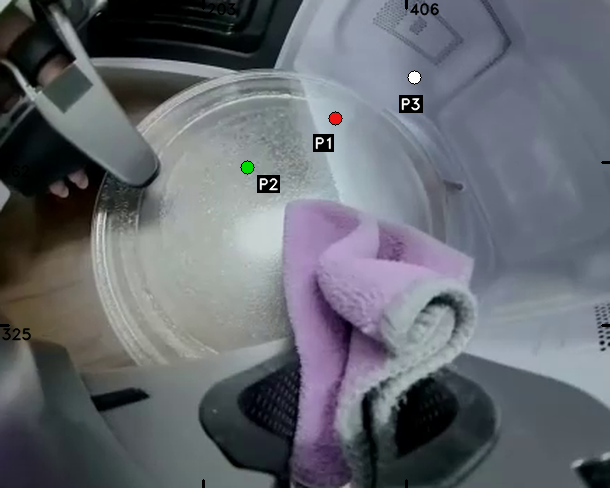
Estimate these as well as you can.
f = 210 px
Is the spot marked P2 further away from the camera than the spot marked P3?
Nope.
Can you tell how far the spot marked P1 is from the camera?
Looks like 17.4 centimetres.
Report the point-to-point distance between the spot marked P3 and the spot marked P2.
26.8 centimetres
